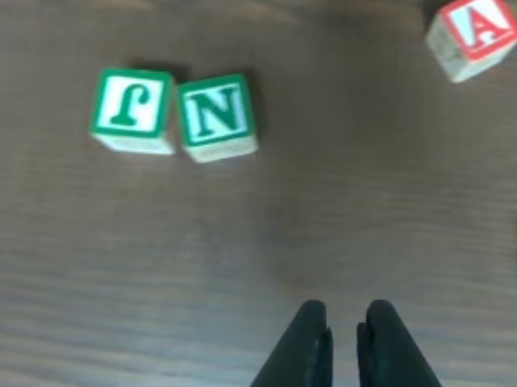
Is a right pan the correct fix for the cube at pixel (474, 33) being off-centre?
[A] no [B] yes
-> [B] yes
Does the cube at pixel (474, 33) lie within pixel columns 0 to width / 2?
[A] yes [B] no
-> [B] no
